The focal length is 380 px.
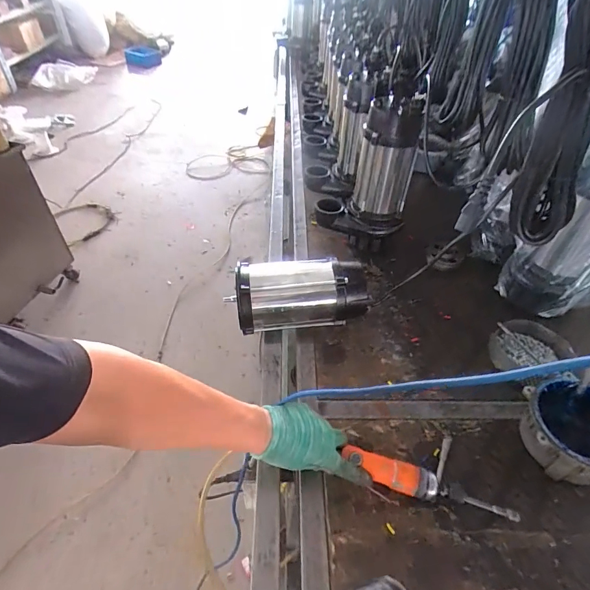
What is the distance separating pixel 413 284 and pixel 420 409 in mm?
324

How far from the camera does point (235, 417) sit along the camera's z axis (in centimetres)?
48.5

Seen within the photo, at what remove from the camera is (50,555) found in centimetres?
120.4

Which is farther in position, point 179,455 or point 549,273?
point 179,455

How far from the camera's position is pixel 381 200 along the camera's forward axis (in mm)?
906

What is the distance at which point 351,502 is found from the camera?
55.4cm

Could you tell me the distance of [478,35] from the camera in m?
0.667

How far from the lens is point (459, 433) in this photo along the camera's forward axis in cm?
63.6

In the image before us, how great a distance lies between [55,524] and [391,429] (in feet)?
4.113

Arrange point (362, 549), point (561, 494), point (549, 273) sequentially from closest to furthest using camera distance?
point (362, 549)
point (561, 494)
point (549, 273)

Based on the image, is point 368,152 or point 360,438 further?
point 368,152

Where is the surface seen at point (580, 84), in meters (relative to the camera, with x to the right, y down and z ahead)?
(0.326, -0.240, 0.432)

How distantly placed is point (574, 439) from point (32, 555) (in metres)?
1.531

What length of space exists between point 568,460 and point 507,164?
1.621 ft

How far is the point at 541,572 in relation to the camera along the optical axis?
1.664 ft

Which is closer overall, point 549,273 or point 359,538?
point 359,538

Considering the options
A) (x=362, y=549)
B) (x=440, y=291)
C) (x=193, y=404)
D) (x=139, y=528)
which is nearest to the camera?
(x=193, y=404)

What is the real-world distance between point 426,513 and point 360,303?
0.361 m

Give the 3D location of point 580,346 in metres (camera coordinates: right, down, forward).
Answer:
(0.591, 0.107, 0.784)

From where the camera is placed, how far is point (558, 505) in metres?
0.567

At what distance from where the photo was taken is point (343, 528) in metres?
0.527

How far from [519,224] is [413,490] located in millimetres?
435

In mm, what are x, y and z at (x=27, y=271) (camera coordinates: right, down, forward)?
(-1065, -92, 1508)
